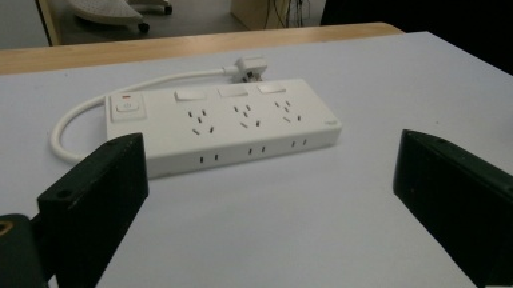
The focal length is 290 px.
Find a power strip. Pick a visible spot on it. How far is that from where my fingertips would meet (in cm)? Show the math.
Where the fingertips would meet: at (265, 147), depth ≈ 11.4 cm
Power strip: at (214, 126), depth ≈ 25.7 cm
Ahead = object depth − fingertip depth = 25.7 − 11.4 = 14.3 cm
Right of the fingertips ≈ -3.3 cm
Down from the fingertips ≈ -0.9 cm
Total distance = √(ahead² + right² + down²) = √(14.3² + (-3.3)² + (-0.9)²) = 14.7 cm
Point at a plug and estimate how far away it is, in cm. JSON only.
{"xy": [251, 64], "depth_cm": 33.1}
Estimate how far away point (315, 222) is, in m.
0.23
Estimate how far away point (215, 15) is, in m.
2.17
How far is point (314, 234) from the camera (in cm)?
22.2
